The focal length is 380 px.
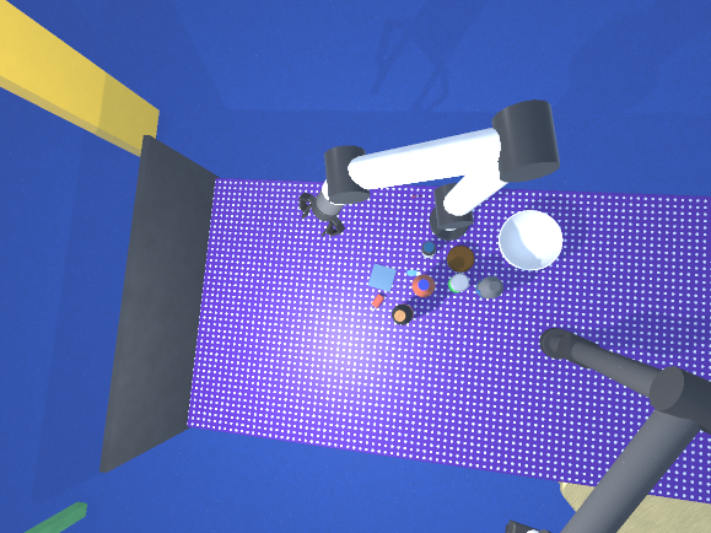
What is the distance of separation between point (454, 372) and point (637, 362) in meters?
0.573

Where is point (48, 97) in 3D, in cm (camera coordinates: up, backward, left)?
(67.8, -157.1, 123.3)

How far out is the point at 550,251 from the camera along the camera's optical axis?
3.705 feet

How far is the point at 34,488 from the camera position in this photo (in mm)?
2102

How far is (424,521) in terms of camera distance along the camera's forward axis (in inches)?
67.84

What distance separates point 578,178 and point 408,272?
3.595ft

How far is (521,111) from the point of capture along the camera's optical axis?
0.601 meters

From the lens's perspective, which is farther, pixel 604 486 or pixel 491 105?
pixel 491 105

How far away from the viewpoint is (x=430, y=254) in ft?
3.775

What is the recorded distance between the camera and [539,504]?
164.1 cm

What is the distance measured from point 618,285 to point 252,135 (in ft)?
5.950

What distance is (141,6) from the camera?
89.22 inches

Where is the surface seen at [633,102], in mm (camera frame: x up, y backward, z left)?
(764, -1723, -1291)

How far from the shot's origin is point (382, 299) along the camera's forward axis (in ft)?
4.014

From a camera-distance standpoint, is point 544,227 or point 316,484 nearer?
point 544,227

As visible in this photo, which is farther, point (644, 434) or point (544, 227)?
point (544, 227)

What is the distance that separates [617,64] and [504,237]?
129.7cm
